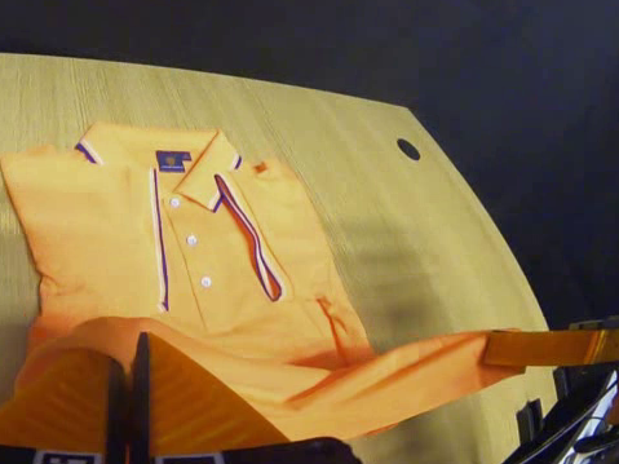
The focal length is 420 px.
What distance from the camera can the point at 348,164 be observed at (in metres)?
0.596

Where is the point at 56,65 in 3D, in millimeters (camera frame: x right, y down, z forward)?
(-308, -242, 408)

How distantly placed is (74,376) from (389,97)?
0.831m

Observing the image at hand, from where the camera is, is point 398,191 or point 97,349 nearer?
point 97,349

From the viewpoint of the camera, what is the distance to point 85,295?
0.275 meters

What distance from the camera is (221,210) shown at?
0.406m

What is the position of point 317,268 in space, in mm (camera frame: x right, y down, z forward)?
(9, 41, 421)

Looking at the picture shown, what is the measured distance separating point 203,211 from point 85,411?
319 millimetres

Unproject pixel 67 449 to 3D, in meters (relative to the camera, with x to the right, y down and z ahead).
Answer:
(-0.045, 0.059, 0.070)

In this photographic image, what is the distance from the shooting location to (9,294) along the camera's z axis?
241mm

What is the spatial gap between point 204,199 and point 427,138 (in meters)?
0.591

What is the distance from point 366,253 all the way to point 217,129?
0.822 ft

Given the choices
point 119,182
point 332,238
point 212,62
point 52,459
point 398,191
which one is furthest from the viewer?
point 398,191

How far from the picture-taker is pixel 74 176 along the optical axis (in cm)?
32.9

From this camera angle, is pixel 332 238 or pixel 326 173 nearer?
pixel 332 238

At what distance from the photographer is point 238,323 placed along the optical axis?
1.120 ft

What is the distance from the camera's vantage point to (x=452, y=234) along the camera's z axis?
2.096 feet

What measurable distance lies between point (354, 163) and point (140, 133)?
1.052 ft

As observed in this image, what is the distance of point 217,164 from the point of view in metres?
0.434

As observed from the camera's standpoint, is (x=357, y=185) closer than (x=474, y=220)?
Yes

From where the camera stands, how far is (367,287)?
458 millimetres

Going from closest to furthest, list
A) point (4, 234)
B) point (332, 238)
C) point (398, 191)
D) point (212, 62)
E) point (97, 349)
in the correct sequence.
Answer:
point (97, 349) < point (4, 234) < point (332, 238) < point (212, 62) < point (398, 191)

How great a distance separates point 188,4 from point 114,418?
51.5 cm
